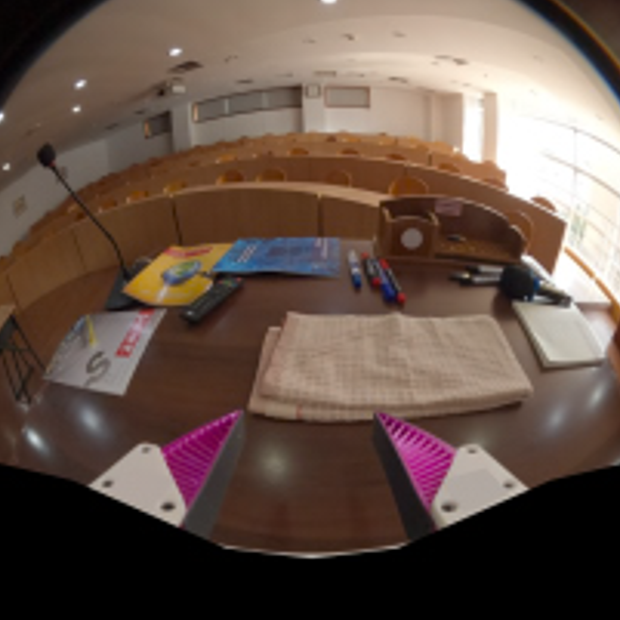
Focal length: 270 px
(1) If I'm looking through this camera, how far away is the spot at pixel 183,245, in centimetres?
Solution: 268.3 cm
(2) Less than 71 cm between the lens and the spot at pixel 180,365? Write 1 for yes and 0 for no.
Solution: 1
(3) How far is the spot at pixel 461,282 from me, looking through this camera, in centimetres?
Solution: 52.5 cm
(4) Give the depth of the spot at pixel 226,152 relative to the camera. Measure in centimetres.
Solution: 452.4 cm
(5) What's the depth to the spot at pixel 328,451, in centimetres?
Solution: 26.6 cm
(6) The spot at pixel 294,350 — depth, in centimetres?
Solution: 37.2 cm
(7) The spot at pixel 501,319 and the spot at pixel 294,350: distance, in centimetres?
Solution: 39.6 cm
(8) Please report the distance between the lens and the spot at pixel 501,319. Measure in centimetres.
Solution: 42.5 cm
